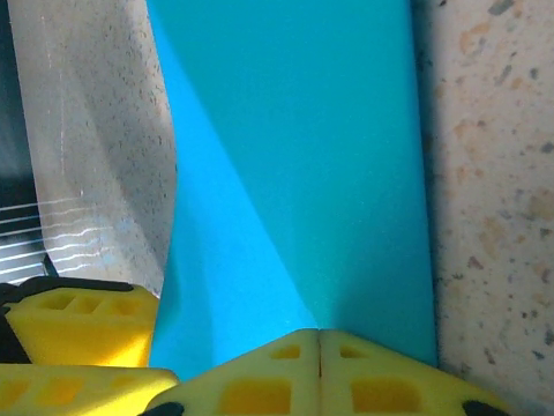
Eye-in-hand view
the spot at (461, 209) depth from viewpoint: 6.6 centimeters
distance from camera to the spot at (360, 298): 8.6 centimeters
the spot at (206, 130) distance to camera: 12.8 centimeters
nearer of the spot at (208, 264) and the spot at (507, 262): the spot at (507, 262)
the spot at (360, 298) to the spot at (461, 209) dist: 2.9 centimeters
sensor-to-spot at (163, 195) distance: 18.3 centimeters
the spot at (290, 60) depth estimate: 9.1 centimeters
